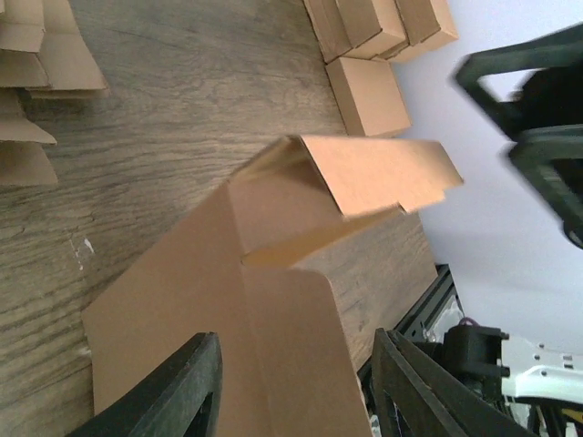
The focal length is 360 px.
Of the spot at 205,76 and the spot at 230,207, the one farther from the camera is the spot at 205,76.
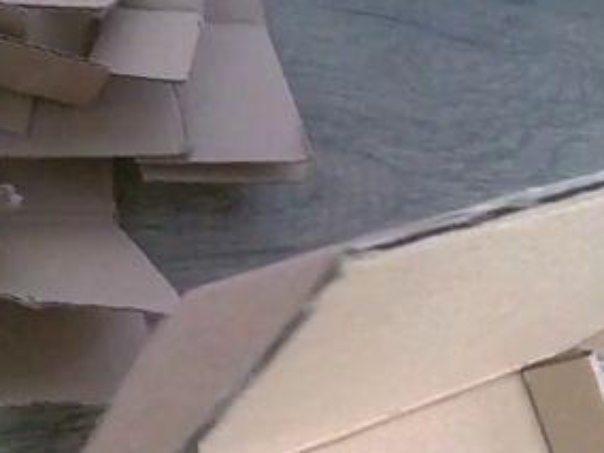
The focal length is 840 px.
Of the spot at 594,62 and the spot at 373,56, the one farther from the camera is the spot at 594,62.
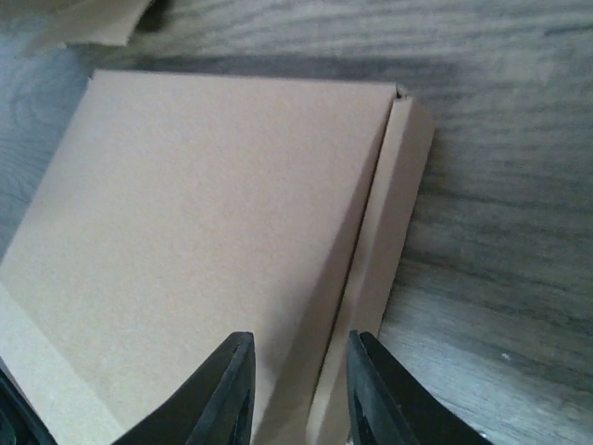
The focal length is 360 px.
Of the spot at 122,381 and the spot at 295,308, the one farther from the camera is the spot at 122,381.
